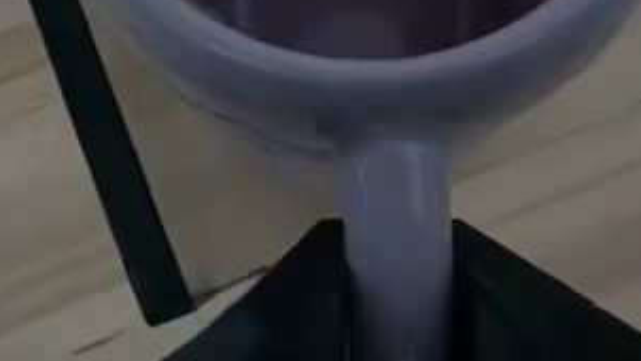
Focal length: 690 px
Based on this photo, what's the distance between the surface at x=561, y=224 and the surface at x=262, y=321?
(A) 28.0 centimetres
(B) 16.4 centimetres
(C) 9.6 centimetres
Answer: A
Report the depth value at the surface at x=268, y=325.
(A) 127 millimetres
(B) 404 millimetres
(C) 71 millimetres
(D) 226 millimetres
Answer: C
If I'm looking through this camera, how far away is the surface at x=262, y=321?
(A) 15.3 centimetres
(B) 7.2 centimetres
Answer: B
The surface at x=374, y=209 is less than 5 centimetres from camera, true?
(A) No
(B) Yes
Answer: A
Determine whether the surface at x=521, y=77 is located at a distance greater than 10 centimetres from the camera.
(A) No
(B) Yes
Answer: A
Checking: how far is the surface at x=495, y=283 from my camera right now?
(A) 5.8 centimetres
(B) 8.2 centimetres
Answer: B
